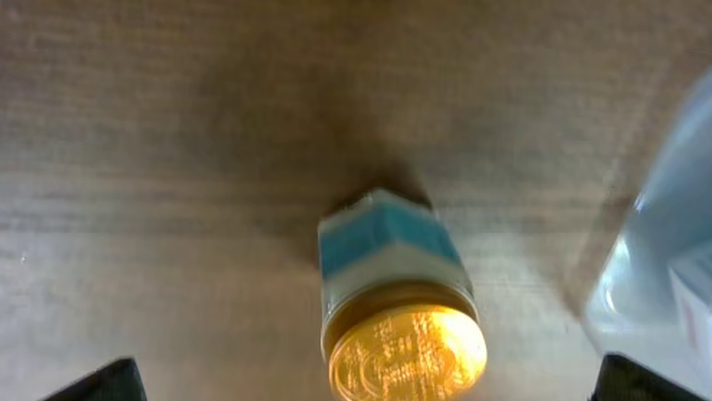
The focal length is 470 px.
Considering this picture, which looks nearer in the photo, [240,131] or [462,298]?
[462,298]

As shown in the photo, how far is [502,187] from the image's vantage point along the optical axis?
0.483 feet

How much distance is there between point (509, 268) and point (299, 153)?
0.086 meters

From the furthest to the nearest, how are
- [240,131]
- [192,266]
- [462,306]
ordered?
[192,266]
[240,131]
[462,306]

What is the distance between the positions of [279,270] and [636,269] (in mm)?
133

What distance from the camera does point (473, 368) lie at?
0.110m

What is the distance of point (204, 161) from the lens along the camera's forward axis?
13.4 centimetres

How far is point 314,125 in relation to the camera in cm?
13.1

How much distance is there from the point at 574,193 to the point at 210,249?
0.119 metres

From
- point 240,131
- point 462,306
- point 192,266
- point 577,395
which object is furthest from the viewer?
point 577,395

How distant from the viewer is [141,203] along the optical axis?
5.43 inches

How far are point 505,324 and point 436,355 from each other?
8.4cm

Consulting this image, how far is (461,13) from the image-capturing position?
12.0 cm

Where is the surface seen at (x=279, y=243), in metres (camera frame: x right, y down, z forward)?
(-0.024, 0.014, 0.149)

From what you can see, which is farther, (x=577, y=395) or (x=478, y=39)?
(x=577, y=395)

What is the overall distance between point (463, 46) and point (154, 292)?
0.402 ft

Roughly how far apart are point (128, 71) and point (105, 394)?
0.255 ft

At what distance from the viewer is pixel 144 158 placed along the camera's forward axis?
0.132 m

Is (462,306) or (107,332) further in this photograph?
(107,332)

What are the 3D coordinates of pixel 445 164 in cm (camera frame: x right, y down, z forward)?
(2.7, -1.1, 14.1)

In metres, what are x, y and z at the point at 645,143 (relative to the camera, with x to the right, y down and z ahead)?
(0.092, -0.018, 0.144)

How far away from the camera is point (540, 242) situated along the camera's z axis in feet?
0.525

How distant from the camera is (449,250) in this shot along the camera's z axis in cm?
13.0
